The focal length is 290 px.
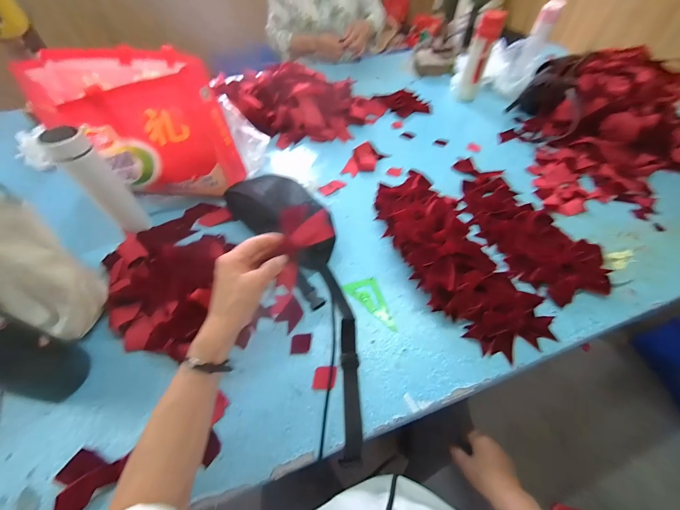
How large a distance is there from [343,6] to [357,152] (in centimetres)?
85.6

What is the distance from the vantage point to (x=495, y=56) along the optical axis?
95.4cm

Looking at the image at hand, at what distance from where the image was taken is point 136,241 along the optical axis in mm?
588

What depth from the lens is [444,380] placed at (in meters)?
0.446

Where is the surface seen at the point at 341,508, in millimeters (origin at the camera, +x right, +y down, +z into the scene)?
(2, 287, 327)

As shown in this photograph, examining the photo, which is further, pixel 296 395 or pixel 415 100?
pixel 415 100

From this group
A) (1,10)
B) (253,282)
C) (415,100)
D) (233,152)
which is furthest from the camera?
(415,100)

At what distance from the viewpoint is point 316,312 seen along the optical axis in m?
0.501

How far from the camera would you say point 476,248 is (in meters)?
0.522

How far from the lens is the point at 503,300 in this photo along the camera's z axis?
1.586 feet

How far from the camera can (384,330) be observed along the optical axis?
48.8cm

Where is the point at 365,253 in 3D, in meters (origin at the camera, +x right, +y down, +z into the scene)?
(0.051, -0.002, 0.588)

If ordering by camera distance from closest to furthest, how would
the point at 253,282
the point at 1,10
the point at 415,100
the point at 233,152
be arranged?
the point at 253,282 → the point at 1,10 → the point at 233,152 → the point at 415,100

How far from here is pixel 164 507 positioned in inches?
10.78

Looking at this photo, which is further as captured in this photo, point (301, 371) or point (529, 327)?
point (529, 327)

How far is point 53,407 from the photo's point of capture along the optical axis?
16.42 inches

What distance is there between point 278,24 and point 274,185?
0.954 m

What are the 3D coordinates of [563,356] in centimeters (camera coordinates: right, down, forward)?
(93.1, 42.4, 120.5)

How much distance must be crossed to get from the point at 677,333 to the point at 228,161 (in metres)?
1.529

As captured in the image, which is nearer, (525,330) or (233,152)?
(525,330)

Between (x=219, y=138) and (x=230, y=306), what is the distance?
0.439 metres

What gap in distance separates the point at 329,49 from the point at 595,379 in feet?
5.398

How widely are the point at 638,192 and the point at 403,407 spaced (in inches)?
30.77
